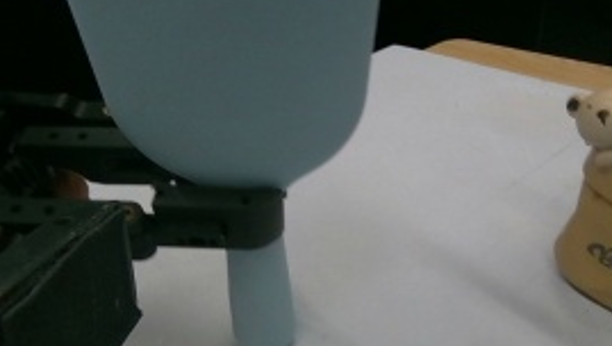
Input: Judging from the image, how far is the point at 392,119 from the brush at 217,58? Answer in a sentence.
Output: The real-world distance between the point at 392,119 and the brush at 217,58 is approximately 0.313 metres.
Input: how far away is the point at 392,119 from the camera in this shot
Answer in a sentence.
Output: The point at 392,119 has a depth from the camera of 0.425 metres.
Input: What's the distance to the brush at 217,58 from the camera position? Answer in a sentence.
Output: The image puts the brush at 217,58 at a depth of 0.128 metres.
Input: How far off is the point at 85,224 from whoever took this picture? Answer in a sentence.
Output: Relative to the camera, the point at 85,224 sits at a depth of 0.081 metres.
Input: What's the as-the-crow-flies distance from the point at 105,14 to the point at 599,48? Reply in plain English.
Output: Straight-line distance, the point at 105,14 to the point at 599,48: 1.719 metres.
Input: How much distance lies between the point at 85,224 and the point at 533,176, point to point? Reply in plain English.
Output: Straight-line distance, the point at 85,224 to the point at 533,176: 0.303 metres.
